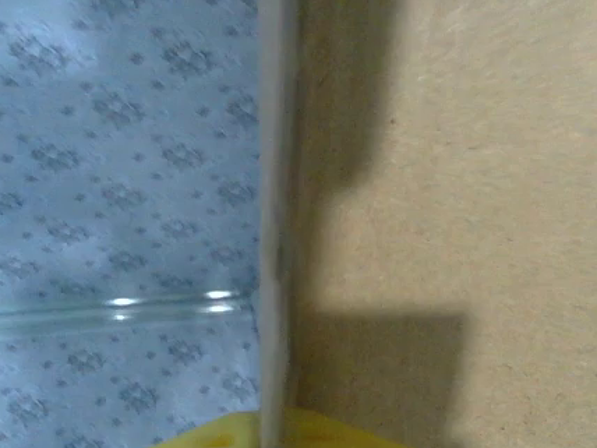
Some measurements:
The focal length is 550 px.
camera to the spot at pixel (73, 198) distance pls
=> 23.1 inches
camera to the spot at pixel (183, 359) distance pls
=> 28.2 inches
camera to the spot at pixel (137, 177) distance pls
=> 23.1 inches
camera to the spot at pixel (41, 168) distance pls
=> 21.5 inches
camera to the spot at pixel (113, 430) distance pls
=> 24.9 inches
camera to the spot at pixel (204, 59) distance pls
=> 19.7 inches
